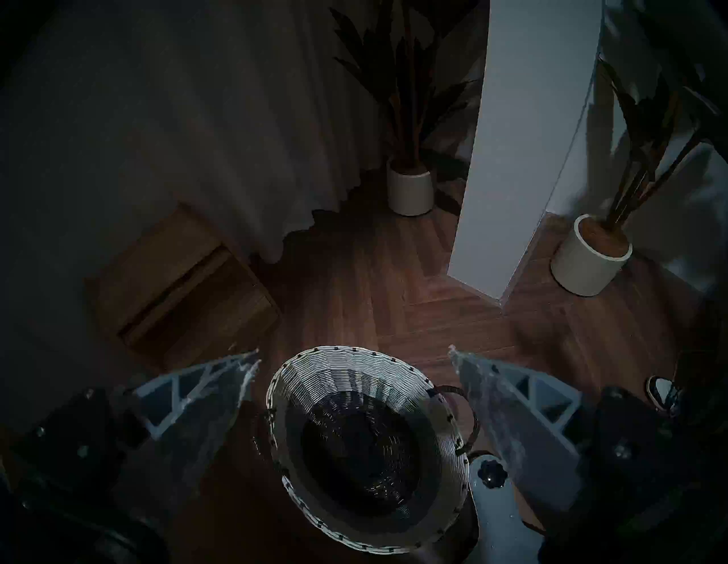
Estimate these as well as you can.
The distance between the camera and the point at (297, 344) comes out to 97.0 cm.
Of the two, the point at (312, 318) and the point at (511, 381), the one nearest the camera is the point at (511, 381).
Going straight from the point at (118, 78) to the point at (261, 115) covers 44.3 cm.
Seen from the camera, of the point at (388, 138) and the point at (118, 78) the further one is the point at (388, 138).
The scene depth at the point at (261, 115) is 85.6 cm.
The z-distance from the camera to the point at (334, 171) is 120.9 cm.
